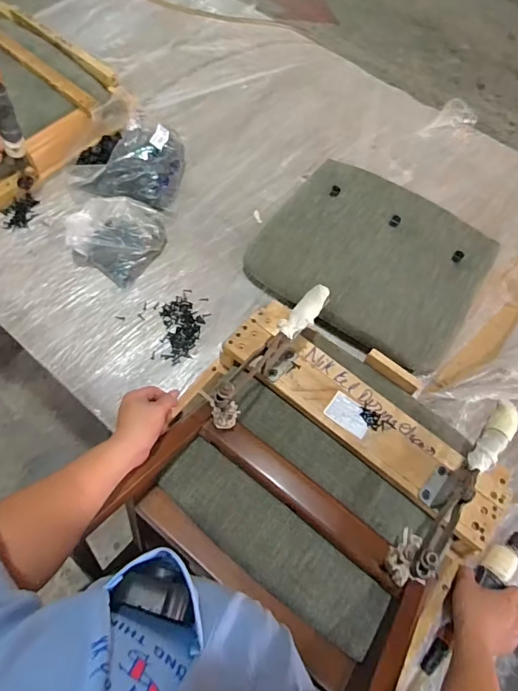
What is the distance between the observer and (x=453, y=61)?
2.04 m

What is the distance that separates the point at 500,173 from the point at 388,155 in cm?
26.9

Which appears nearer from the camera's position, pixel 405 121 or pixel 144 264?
pixel 144 264

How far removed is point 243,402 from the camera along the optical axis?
726 millimetres

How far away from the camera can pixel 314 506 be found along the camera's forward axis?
2.169 ft

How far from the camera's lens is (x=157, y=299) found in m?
0.88

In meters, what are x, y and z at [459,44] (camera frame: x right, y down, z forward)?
(0.953, -1.435, 2.091)

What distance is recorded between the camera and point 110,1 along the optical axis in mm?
1296

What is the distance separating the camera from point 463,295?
87.4cm

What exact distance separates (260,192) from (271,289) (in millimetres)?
286

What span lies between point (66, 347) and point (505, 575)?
844 millimetres

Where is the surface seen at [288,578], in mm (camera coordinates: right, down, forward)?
(43, 331, 624)

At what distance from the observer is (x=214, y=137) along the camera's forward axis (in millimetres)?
1081

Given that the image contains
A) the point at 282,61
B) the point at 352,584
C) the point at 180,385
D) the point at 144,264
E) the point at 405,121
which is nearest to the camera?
the point at 352,584

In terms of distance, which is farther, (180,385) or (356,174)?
(356,174)

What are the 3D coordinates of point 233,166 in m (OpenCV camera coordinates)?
(-0.061, -0.426, 1.043)

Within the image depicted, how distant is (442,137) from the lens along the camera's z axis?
112.2 centimetres

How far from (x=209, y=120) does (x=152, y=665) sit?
1.14 meters

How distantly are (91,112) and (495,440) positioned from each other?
1.01m

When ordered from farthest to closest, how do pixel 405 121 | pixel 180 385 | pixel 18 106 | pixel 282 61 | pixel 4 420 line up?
pixel 4 420 → pixel 282 61 → pixel 405 121 → pixel 18 106 → pixel 180 385

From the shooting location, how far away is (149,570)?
30.3 centimetres

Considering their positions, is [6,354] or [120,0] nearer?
[120,0]

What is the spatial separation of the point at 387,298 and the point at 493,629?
543 mm
